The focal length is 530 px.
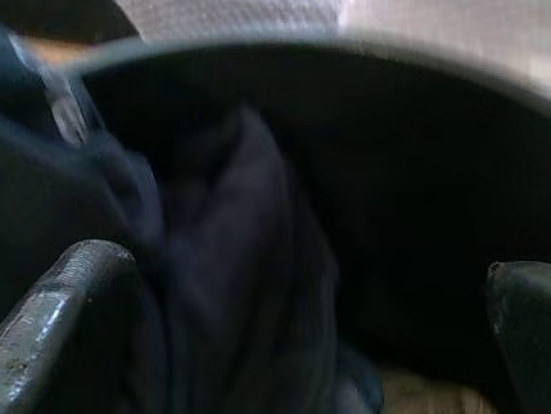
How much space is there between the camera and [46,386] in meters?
0.061

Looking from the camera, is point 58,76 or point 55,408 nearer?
point 55,408

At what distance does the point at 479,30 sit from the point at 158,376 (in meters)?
0.217

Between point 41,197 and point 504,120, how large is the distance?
16.4cm

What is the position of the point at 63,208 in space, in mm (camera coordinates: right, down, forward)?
(-51, 0, 124)

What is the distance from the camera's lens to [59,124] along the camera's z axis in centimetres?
13.3

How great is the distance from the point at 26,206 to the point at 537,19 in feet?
0.783

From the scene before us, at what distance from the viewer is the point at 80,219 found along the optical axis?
0.414 ft

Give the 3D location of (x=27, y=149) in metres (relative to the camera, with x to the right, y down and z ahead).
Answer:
(-0.057, -0.013, 0.118)

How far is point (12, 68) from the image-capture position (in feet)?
0.402

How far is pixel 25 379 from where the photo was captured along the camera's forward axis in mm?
60

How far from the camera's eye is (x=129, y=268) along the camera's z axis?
9.1cm

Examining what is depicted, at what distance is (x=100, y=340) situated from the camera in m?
0.077

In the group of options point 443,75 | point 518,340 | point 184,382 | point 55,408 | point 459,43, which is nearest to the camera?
point 55,408

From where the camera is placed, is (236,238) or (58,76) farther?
(236,238)

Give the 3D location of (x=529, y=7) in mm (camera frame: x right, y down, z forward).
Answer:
(117, -92, 244)

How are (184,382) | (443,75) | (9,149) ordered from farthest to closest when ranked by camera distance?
(443,75) > (184,382) > (9,149)

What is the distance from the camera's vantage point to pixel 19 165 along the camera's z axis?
117 millimetres

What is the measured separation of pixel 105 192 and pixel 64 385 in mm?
74

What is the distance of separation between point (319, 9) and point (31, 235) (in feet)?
0.610

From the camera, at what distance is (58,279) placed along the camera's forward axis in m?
0.076
